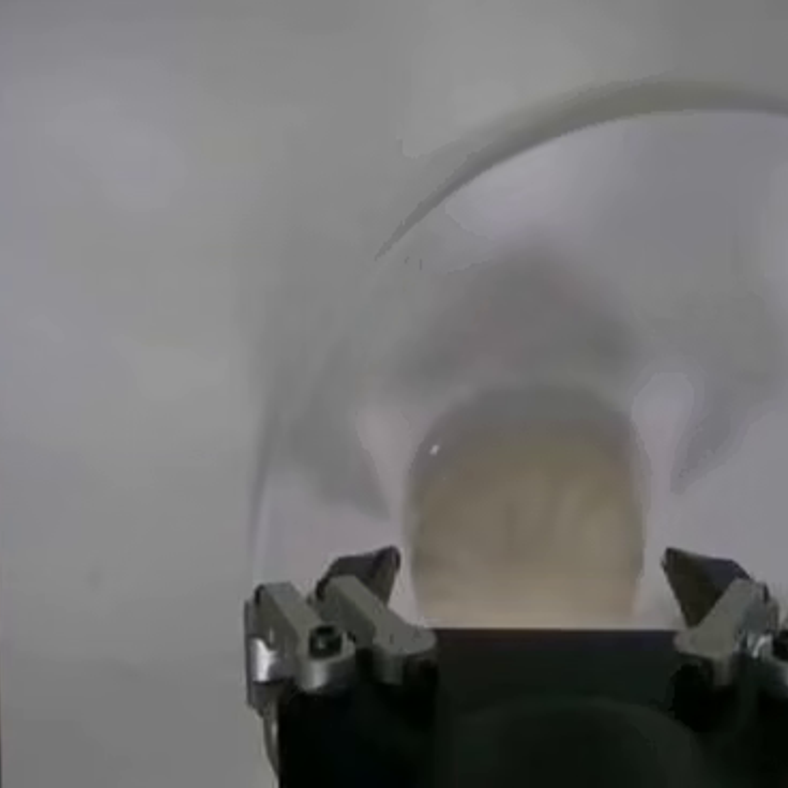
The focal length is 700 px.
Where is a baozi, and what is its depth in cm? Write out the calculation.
Pixel: (525, 514)
Edge pixels: (410, 508), (643, 508)
Size in the image = 643 − 410 = 233 px
Physical size ≈ 8.4 cm
Depth = focal length × physical size ÷ size in the image = 700 × 8.4 ÷ 233 = 25.2 cm
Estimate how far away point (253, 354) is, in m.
0.25
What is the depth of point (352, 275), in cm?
25.2
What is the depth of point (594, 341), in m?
0.25
